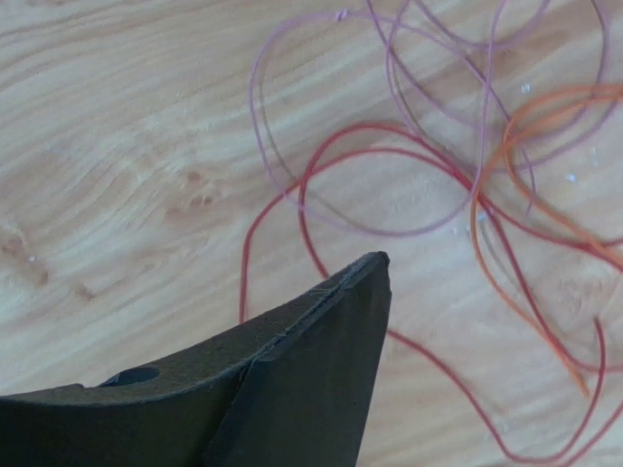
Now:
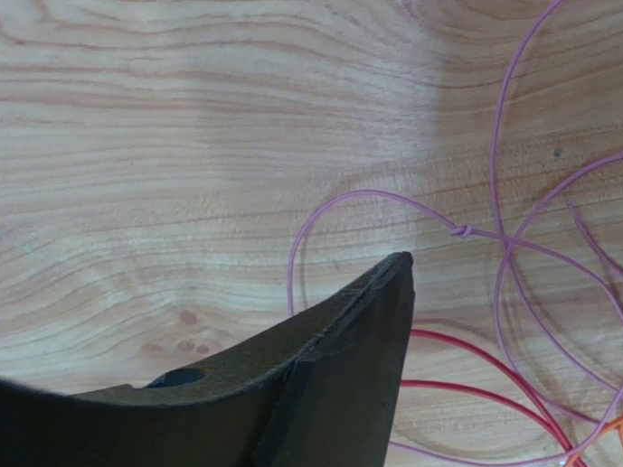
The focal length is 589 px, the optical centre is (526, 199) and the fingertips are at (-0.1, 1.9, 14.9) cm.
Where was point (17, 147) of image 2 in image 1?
[65, 78]
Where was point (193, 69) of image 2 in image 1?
out of view
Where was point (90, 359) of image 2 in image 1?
[132, 236]
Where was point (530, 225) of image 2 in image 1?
[401, 26]
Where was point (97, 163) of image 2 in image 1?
[117, 73]
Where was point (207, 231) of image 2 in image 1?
[196, 102]
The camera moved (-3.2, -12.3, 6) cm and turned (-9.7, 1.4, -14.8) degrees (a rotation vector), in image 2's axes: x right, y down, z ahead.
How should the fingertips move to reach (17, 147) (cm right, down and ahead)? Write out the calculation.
Match in image 1: (65, 78)
Lens distortion: small
With the camera's turn undone = (65, 78) rotated by (9.7, -1.4, 14.8) degrees = (72, -163)
Parallax in y = -163 − 147 = -310 px
Pixels from centre = -163 − 199 = -362 px
Depth = (focal length × move down − pixels from centre × move ahead) / parallax = (589 × (-12.3) − (-362) × 6) / (-310) = (-7244.7 − (-2172)) / (-310) = -5072.7 / (-310) = 16.4 cm
Right of the camera ≈ -14.4 cm
Down from the camera ≈ -1.5 cm
From the fingertips = (right, down, depth) − fingertips = (-14.4, -1.5, 16.4) − (-0.1, 1.9, 14.9) = (-14.3, -3.4, 1.5) cm
Between the fingers? no
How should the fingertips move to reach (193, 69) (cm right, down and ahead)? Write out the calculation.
Match in image 1: out of view, so can't triangulate
Depth by eye ≈ 14.7 cm
Right of the camera = (x − centre x) × depth / focal length = (193 − 526) × 14.7 / 589 = -8.3 cm
Down from the camera = (y − centre y) × depth / focal length = (69 − 199) × 14.7 / 589 = -3.2 cm
From the fingertips = (right, down, depth) − fingertips = (-8.3, -3.2, 14.7) − (-0.1, 1.9, 14.9) = (-8.2, -5.1, -0.2) cm
Between the fingers? no
